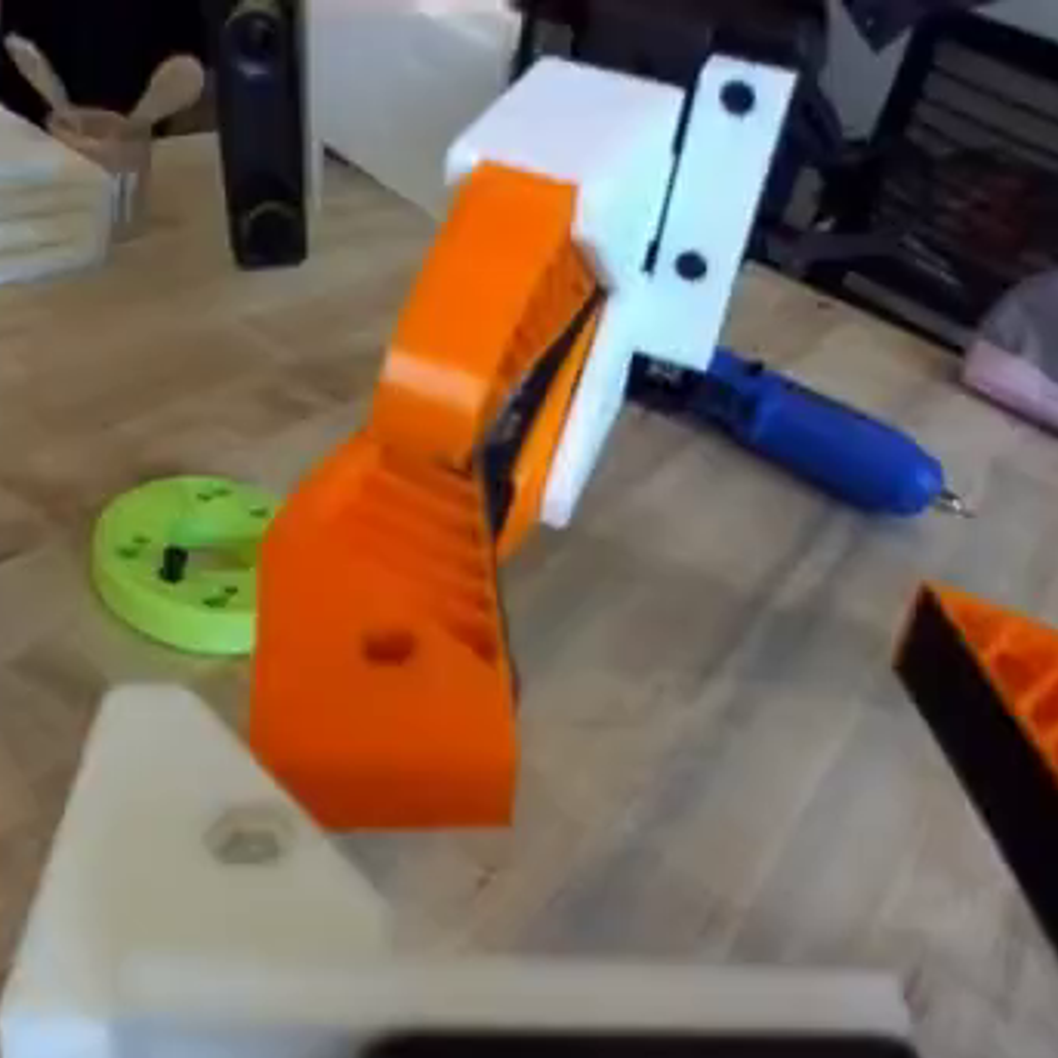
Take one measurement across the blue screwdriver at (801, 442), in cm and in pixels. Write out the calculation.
Actual size ≈ 4.4 cm
Edge pixels: (788, 471), (823, 399)
Apparent size = sqrt((823 - 788)^2 + (471 - 399)^2) = 80 px
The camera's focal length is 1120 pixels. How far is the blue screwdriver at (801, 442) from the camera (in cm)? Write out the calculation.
Distance from the camera = focal length * actual size / apparent size = 1120 * 4.4 / 80 = 61.6 cm
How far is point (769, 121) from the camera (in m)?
0.243
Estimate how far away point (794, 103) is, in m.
0.245
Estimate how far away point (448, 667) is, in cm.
14.7
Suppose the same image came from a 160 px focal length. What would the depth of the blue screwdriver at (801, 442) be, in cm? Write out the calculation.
Distance from the camera = focal length * actual size / apparent size = 160 * 4.4 / 80 = 8.8 cm
